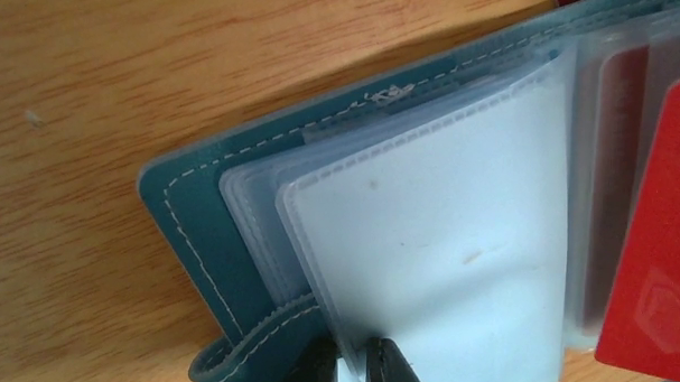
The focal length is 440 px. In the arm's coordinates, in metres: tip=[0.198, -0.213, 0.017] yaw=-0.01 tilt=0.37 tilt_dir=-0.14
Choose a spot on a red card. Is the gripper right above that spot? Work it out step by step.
Red card: pixel (657, 327)
Spot straight below the gripper: (351, 362)
Error right in the picture ≈ 0.069 m
Error up in the picture ≈ 0.003 m
Picture right, in the arm's axes = (cos(yaw), sin(yaw)) = (cos(-0.01), sin(-0.01)) = (1.000, -0.010)
Picture up, in the arm's axes = (-sin(yaw), cos(yaw)) = (0.010, 1.000)
Move = error right × picture right + error up × picture up = 0.069 × (1.000, -0.010) + 0.003 × (0.010, 1.000) = (0.069, 0.002) m
New position = tip + move = (0.198, -0.213) + (0.069, 0.002) = (0.267, -0.211) m
Length of the move = √(0.069² + 0.002²) = 0.069 m
Lined up (within 0.02 m)? 0.069 ≥ 0.02, so no
